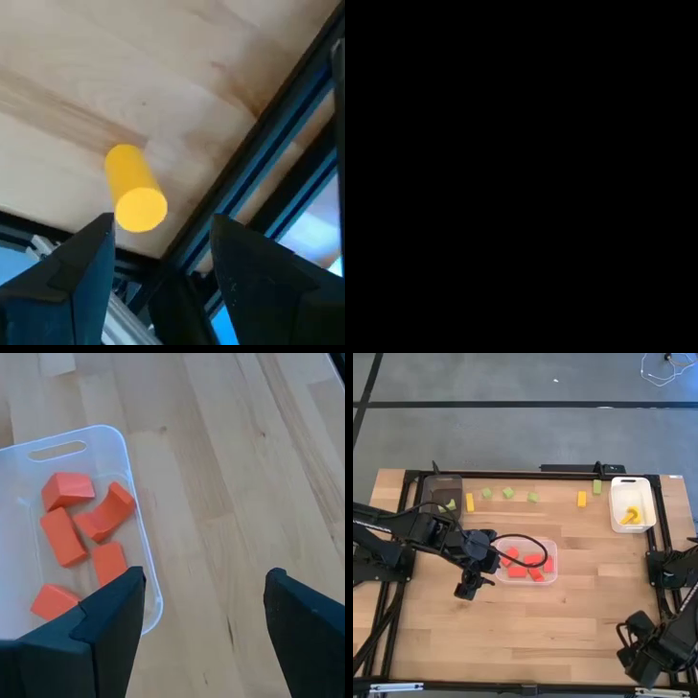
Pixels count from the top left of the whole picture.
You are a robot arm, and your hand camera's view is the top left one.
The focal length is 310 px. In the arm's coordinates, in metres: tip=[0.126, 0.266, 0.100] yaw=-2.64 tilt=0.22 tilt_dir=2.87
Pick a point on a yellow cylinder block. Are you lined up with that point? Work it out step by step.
Yellow cylinder block: pixel (134, 188)
Going straight down, the gripper lands at: (123, 116)
Gap right in the image ~ -0.002 m
Gap up in the image ~ -0.021 m
Image right, in the arm's axes = (cos(yaw), sin(yaw)) = (cos(-2.64), sin(-2.64)) = (-0.877, -0.481)
Image up, in the arm's axes = (-sin(yaw), cos(yaw)) = (0.481, -0.877)
Move = gap right * image right + gap up * image up = -0.002 * (-0.877, -0.481) + (-0.021) * (0.481, -0.877) = (-0.008, 0.019) m
New position = tip + move = (0.126, 0.266) + (-0.008, 0.019) = (0.118, 0.285) m
Length of the move = sqrt((-0.008)**2 + 0.019**2) = 0.021 m
Lined up (within 0.02 m)? 0.021 >= 0.02, so no
